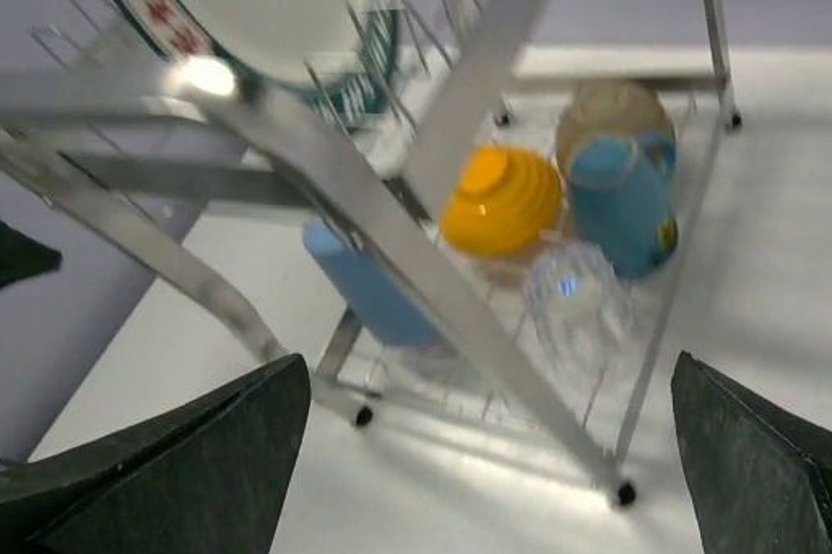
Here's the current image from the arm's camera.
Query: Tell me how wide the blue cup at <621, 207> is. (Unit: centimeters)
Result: 7.6
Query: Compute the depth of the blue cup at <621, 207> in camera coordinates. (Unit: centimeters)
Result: 46.0
